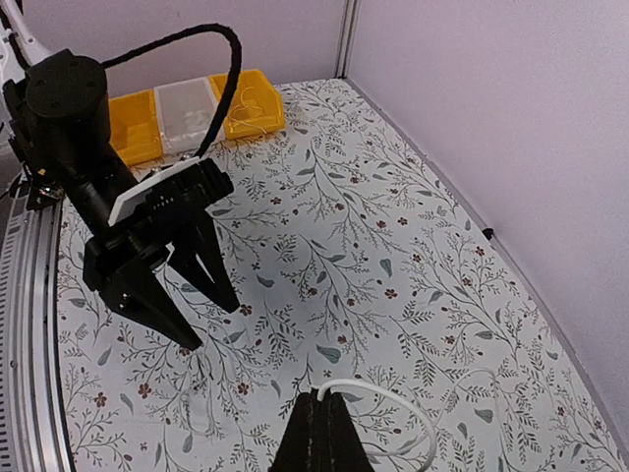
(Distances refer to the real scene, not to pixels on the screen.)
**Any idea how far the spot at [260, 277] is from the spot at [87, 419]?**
about 30.4 cm

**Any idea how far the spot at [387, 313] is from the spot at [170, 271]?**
about 30.8 cm

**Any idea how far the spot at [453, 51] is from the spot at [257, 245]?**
about 49.8 cm

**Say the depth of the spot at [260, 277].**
about 45.5 cm

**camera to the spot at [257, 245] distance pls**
about 48.7 cm

